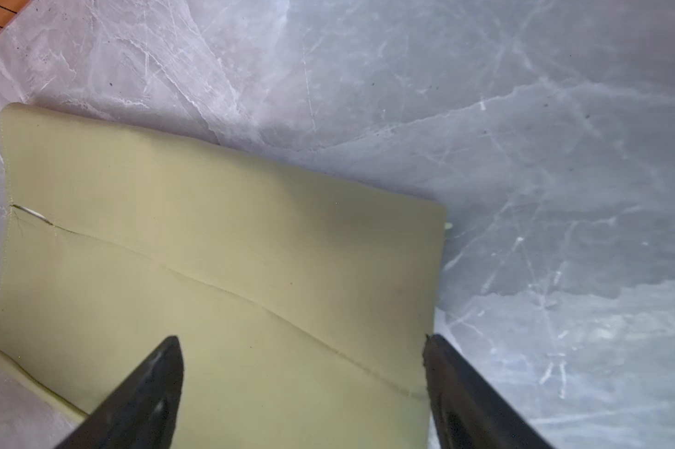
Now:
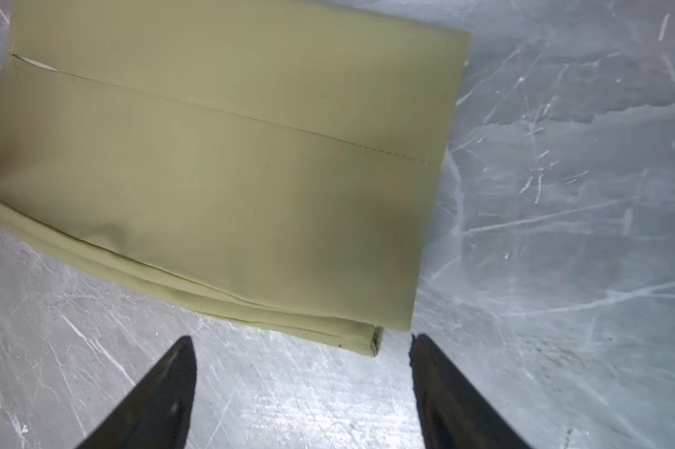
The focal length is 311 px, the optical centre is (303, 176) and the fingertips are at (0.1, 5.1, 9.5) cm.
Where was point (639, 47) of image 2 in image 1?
[666, 200]
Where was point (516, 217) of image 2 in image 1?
[540, 414]
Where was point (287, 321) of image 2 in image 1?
out of view
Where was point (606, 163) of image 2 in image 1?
[646, 353]
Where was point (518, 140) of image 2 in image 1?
[527, 316]
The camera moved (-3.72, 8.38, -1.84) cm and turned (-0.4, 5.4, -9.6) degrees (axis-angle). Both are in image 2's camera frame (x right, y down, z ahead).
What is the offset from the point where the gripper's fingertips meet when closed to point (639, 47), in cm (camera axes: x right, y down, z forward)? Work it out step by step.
Match in image 1: (666, 200)
Lens distortion: small
Without the rotation = (666, 200) rotated by (0.4, -5.4, 9.6) degrees = (596, 248)
Disparity in y = 248 - 47 = 201 px
Pixels from centre = 248 - 176 = 72 px
Depth = (focal length × move down - pixels from centre × move ahead) / disparity = (311 × 8.38 - 72 × (-1.84)) / 201 = (2606.18 - (-132.48)) / 201 = 2738.66 / 201 = 13.6 cm
Right of the camera ≈ 14.7 cm
Down from the camera ≈ -5.3 cm
Offset = (right, down, depth) - fingertips = (14.7, -5.3, 13.6) - (0.1, 5.1, 9.5) = (14.6, -10.4, 4.1) cm
Is that point where the fingertips would close? no
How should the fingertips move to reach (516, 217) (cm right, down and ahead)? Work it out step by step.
Match in image 1: (540, 414)
Lens distortion: small
Without the rotation = (540, 414) rotated by (0.4, -5.4, 9.6) degrees = (457, 429)
Disparity in y = 429 - 217 = 212 px
Pixels from centre = 429 - 176 = 253 px
Depth = (focal length × move down - pixels from centre × move ahead) / disparity = (311 × 8.38 - 253 × (-1.84)) / 212 = (2606.18 - (-465.52)) / 212 = 3071.7 / 212 = 14.5 cm
Right of the camera = (x - centre x) × depth / focal length = (516 - 303) × 14.5 / 311 = 9.9 cm
Down from the camera = (y - centre y) × depth / focal length = (217 - 176) × 14.5 / 311 = 1.9 cm
Offset = (right, down, depth) - fingertips = (9.9, 1.9, 14.5) - (0.1, 5.1, 9.5) = (9.8, -3.2, 5.0) cm
Is that point where the fingertips would close? no
